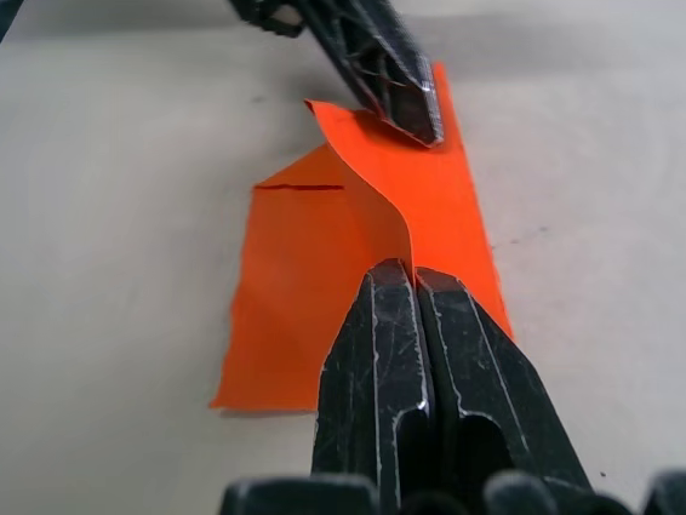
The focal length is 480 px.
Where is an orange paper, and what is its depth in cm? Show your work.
Position in the image: (329, 229)
Edges: (241, 273), (479, 211)
Size in pixels = sqrt((479 - 241)^2 + (273 - 211)^2) = 246 px
Actual size ≈ 7.5 cm
Distance from the camera = focal length * actual size / size in pixels = 480 * 7.5 / 246 = 14.6 cm
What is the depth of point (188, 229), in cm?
15.3
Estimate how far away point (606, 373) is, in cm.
11.8
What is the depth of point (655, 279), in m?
0.14
